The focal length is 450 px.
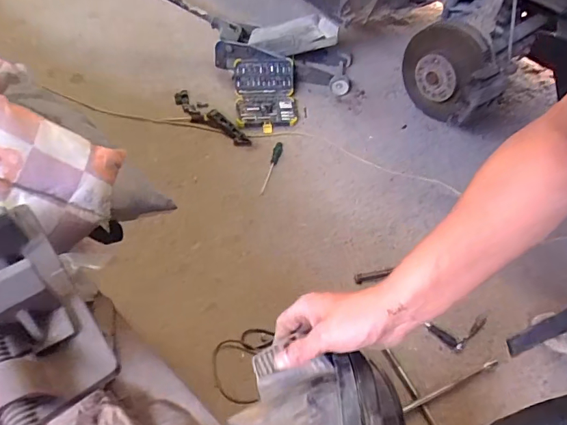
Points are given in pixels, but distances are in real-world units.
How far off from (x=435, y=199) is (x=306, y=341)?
1.341 metres

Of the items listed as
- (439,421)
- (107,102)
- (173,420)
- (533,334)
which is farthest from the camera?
(107,102)

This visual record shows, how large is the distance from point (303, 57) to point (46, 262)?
5.354 ft

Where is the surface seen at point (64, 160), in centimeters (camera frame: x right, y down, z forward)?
(-32.3, -7.6, 65.3)

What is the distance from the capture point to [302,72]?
6.362 ft

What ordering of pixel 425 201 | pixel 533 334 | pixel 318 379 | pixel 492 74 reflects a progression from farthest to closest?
pixel 425 201
pixel 492 74
pixel 533 334
pixel 318 379

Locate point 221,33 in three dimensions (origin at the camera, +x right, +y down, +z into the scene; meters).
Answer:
(-0.264, -0.761, 1.905)

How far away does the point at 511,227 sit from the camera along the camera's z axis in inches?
16.19

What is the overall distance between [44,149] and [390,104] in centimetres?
162.6

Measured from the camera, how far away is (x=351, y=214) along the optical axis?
62.98 inches

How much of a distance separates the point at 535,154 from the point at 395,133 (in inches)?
60.23

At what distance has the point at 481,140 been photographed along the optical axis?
1.855m

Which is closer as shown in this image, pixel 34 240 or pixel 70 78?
pixel 34 240

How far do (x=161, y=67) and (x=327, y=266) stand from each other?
47.61 inches

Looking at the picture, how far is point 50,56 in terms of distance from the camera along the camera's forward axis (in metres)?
1.975

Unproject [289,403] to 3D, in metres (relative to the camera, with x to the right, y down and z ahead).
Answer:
(0.005, 0.170, 0.403)

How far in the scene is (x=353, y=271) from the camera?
4.809ft

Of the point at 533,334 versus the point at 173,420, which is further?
the point at 533,334

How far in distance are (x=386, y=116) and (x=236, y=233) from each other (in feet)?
2.855

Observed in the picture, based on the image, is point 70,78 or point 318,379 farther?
point 70,78

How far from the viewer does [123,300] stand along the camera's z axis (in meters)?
1.306

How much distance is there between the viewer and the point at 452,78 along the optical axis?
4.742 ft

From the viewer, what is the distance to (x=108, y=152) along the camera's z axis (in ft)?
2.351
